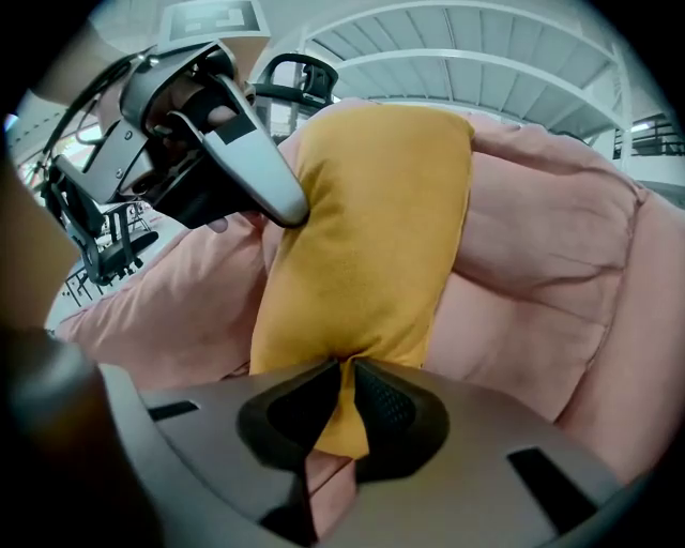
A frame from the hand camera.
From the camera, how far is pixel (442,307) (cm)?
17 cm.
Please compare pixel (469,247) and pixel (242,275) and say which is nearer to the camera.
I'd say pixel (469,247).
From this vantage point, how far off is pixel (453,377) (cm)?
It's roughly 14 cm from the lens.
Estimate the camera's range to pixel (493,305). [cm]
Looks like 14 cm.
